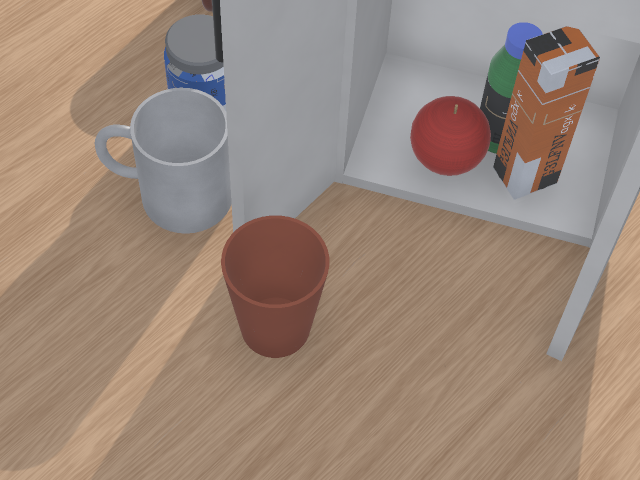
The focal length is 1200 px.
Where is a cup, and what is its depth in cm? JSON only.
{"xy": [275, 277], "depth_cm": 100.3}
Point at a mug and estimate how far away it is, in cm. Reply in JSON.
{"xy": [177, 139], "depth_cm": 107.4}
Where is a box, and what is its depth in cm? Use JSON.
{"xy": [544, 110], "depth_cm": 96.9}
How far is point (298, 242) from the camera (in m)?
0.960
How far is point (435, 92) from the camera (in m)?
1.139
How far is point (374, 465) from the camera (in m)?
0.951
